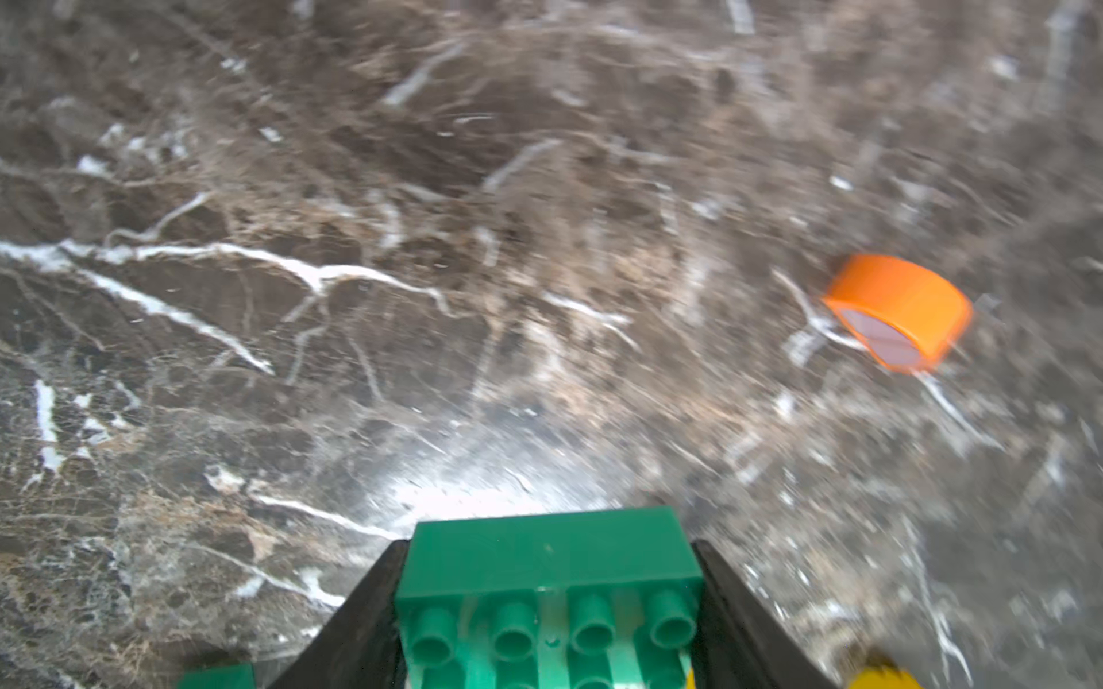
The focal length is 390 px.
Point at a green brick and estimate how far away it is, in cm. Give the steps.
Location: (549, 601)
Endpoints: (395, 598), (699, 598)
Size in pixels = 699 - 395 = 304 px
Physical size ~ 6.1 cm
Distance from the camera = focal length * physical size / size in pixels = 390 * 6.1 / 304 = 7.8 cm
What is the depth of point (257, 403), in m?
0.182
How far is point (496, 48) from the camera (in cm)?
17.5
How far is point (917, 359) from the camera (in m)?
0.211
